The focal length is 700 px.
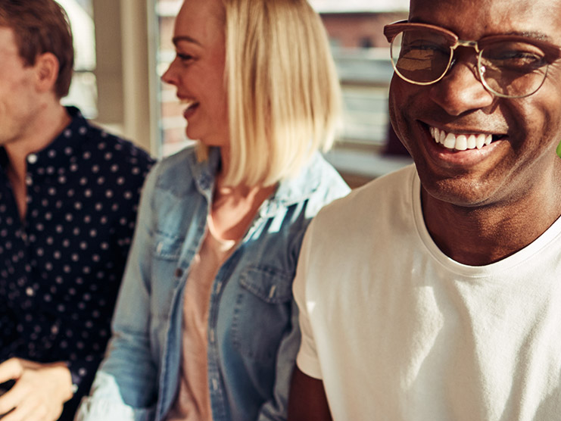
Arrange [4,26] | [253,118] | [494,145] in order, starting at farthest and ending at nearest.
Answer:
[4,26] → [253,118] → [494,145]

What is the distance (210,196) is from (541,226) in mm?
598

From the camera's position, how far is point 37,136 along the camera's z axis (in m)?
1.43

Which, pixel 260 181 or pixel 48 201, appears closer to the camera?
pixel 260 181

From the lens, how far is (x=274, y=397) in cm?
112

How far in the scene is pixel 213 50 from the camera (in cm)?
117

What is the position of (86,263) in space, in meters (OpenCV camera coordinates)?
(-0.39, 0.11, 1.40)

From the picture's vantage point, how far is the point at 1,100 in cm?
139

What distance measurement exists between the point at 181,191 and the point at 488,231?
0.61 metres

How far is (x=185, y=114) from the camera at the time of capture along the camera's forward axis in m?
1.22

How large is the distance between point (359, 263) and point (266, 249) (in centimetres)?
26

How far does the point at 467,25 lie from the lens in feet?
2.25

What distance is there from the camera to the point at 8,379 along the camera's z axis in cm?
131

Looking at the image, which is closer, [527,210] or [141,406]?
[527,210]

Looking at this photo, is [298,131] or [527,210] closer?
[527,210]

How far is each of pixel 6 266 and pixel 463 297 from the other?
1032mm

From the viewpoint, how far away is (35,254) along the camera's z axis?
1.41m

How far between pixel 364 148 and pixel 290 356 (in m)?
3.19

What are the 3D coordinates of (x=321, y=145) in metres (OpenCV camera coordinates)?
(0.07, -0.11, 1.23)

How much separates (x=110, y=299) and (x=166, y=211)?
312 mm

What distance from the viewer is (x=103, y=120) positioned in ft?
11.9

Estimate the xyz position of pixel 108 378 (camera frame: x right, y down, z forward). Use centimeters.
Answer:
(-30, 29, 122)

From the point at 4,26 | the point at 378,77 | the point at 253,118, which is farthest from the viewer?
the point at 378,77
